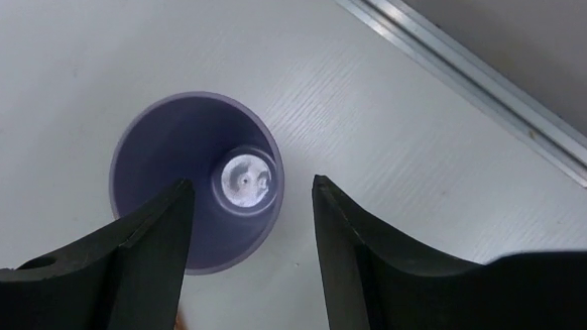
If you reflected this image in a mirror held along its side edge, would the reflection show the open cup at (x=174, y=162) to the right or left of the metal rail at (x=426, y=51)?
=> right
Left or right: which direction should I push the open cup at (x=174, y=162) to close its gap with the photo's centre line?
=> right
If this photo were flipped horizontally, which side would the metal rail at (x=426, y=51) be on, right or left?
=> left
